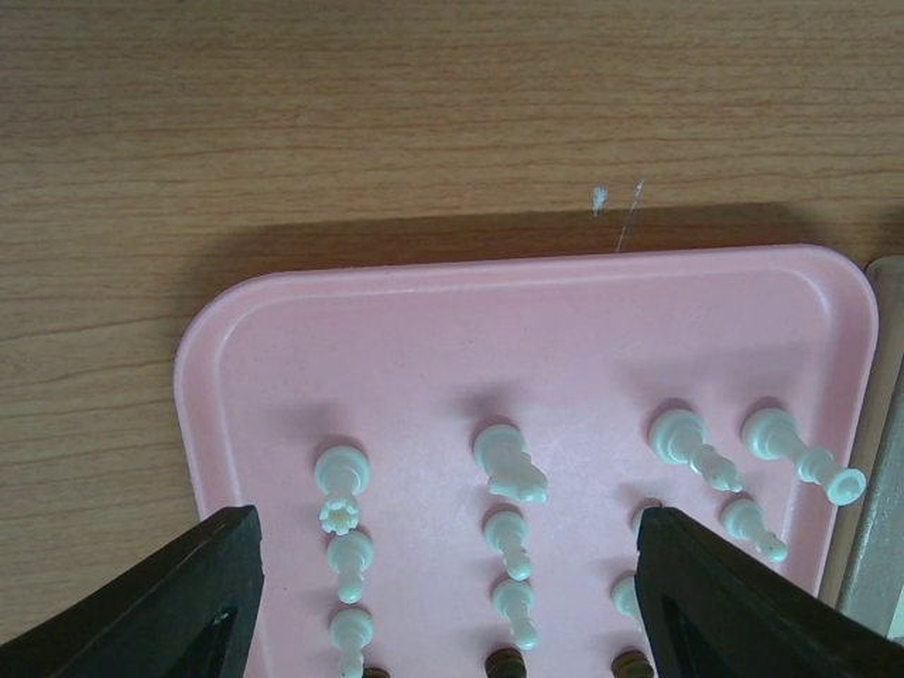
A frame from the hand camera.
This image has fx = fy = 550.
**Is the white pawn at (675,438) leftward or rightward of the gripper?**
Right

**The gripper tips — how far from the pink tray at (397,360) in millimetres?**
About 83 mm

